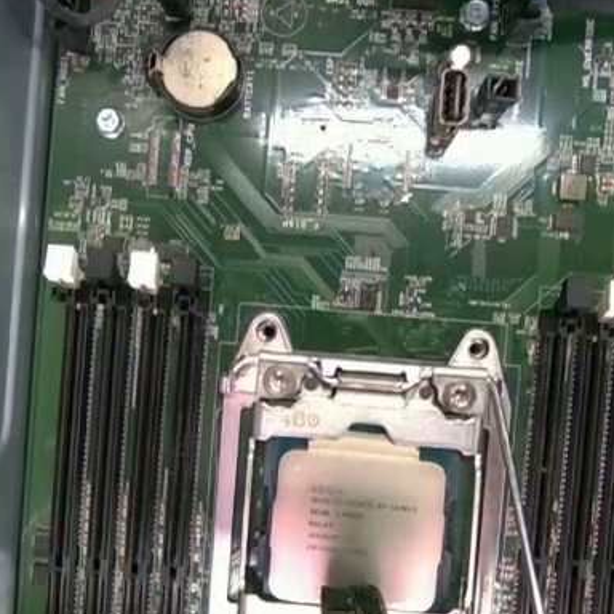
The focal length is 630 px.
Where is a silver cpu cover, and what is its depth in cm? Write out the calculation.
Position in the image: (357, 509)
Endpoints: (217, 493), (501, 510)
Apparent size = √((501 − 217)² + (510 − 493)²) = 285 px
Physical size ≈ 7.5 cm
Distance = focal length × physical size / apparent size = 630 × 7.5 / 285 = 16.6 cm
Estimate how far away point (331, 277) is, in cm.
16.8
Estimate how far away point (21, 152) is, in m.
0.161
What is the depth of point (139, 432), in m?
0.167
